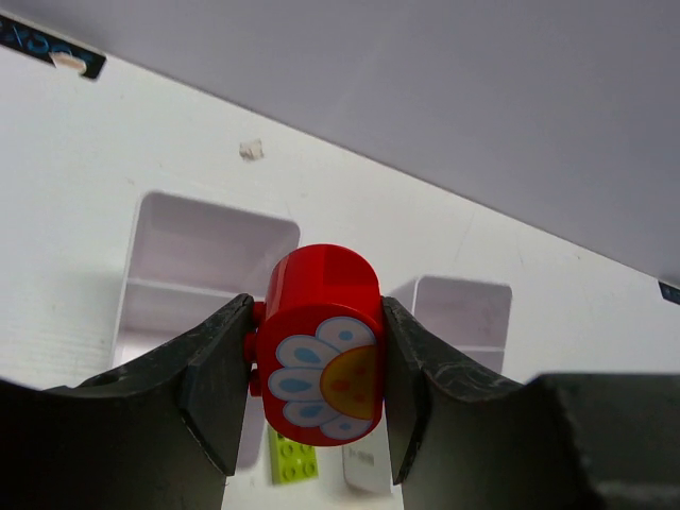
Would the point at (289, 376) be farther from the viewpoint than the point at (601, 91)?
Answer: no
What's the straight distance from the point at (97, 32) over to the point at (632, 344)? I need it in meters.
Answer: 0.774
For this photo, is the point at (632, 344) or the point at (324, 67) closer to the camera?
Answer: point at (324, 67)
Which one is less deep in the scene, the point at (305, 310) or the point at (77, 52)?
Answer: point at (305, 310)
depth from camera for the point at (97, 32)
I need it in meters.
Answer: 0.383
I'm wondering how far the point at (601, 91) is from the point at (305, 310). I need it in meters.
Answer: 0.420
